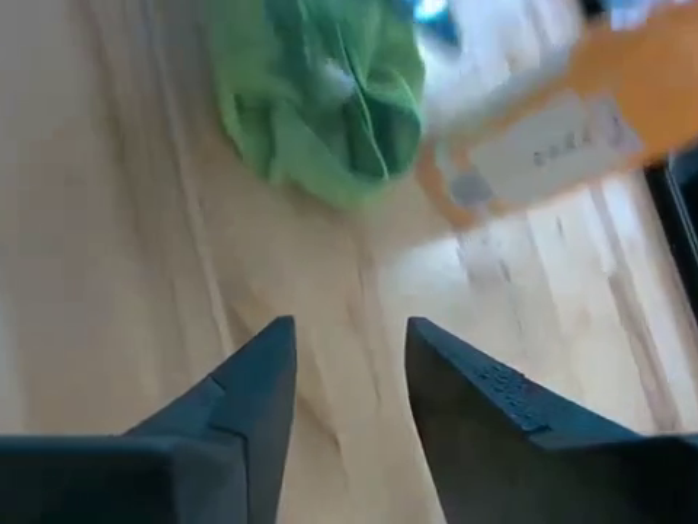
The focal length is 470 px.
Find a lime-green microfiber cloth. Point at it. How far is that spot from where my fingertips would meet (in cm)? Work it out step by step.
Where the fingertips would meet: at (365, 343), depth ≈ 10.9 cm
Lime-green microfiber cloth: at (317, 64), depth ≈ 25.0 cm
Ahead = object depth - fingertip depth = 25.0 - 10.9 = 14.1 cm
Right of the fingertips ≈ -1.1 cm
Down from the fingertips ≈ -12.3 cm
Total distance = √(ahead² + right² + down²) = √(14.1² + (-1.1)² + (-12.3)²) = 18.7 cm
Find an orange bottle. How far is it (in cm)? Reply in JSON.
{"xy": [650, 80], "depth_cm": 22.2}
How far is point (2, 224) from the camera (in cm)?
20.4
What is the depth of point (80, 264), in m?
0.217
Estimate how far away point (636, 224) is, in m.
0.500
